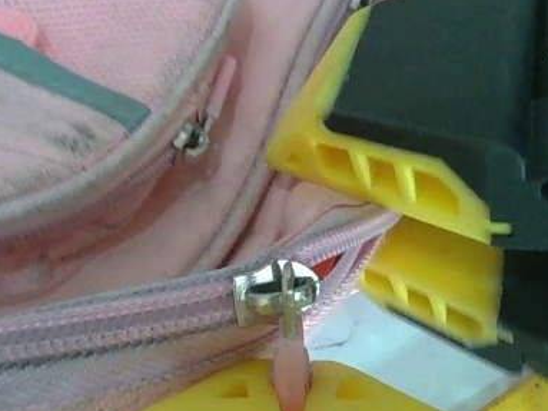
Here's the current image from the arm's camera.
Of the spot at pixel 487,152 and the spot at pixel 522,264, which one is farther from the camera? The spot at pixel 522,264.
Is the spot at pixel 408,100 more than 6 cm from where the picture was taken? Answer yes or no. Yes.
How far into the scene is the spot at pixel 268,99, counting from the camera? 15.9 cm.
Not the pixel distance, the real one: how far is the spot at pixel 408,100 from the spot at pixel 522,264? 5.3 cm.
what's the real distance the spot at pixel 457,308 to the spot at pixel 425,247 1.7 cm.
the camera and the spot at pixel 129,69 less than 6.9 cm apart? Answer yes or no. No.
Estimate how far from the lens the spot at pixel 457,308 is. 12.8 cm.
What is the direct line distance between the spot at pixel 268,99 and the spot at pixel 487,152? 8.5 cm.
